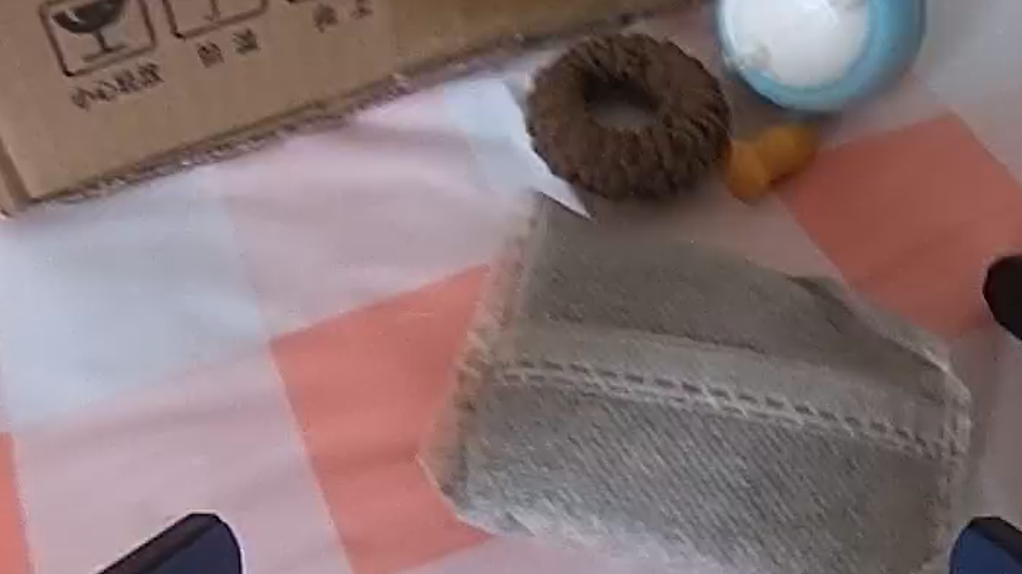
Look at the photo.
**Question:** If objects are stored in an array ordered by image column, with index 0 at the left, which gets the last index: the blue-and-white ball toy or the brown hair scrunchie?
**Answer:** the blue-and-white ball toy

**Question:** Suppose the image were accidentally flipped horizontally. Would the blue-and-white ball toy then show up to the right or left of the brown hair scrunchie?
**Answer:** left

